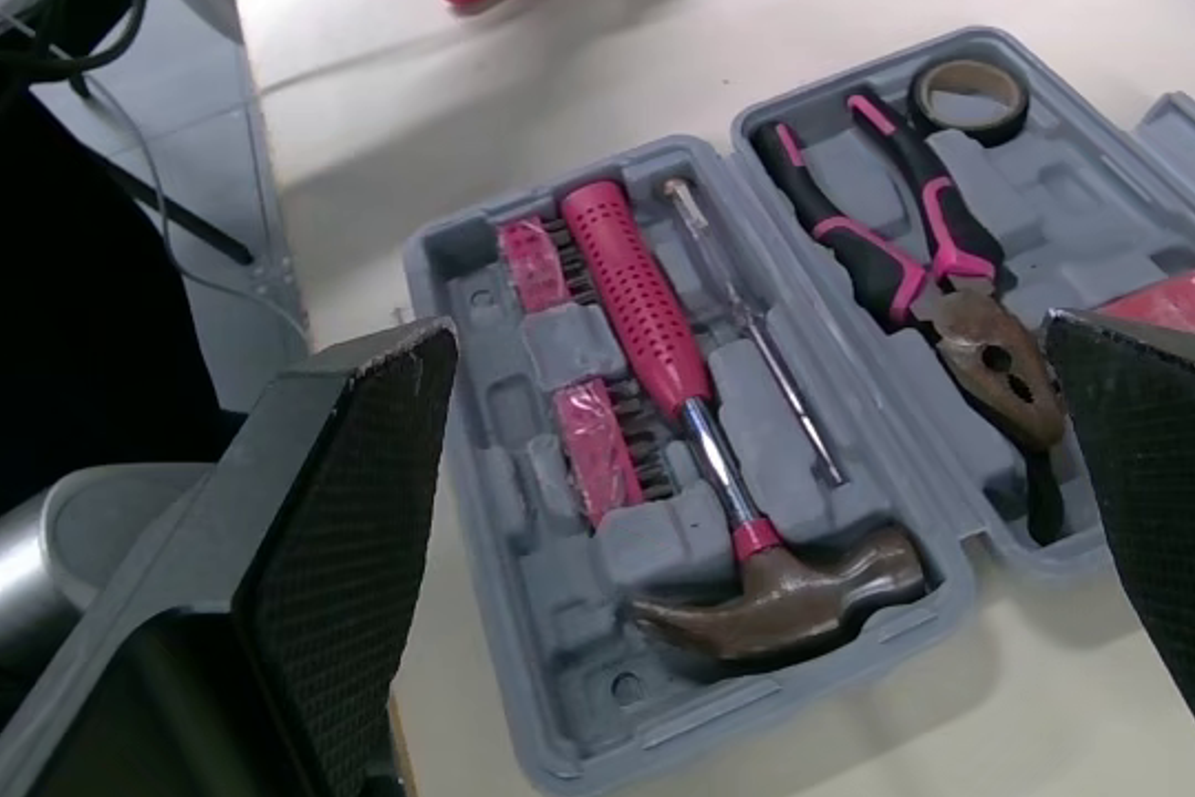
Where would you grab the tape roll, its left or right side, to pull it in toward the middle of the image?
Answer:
left
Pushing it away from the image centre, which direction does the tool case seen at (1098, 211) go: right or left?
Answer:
right
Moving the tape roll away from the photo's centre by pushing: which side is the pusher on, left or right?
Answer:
left
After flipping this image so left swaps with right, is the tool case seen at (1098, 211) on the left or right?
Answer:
left
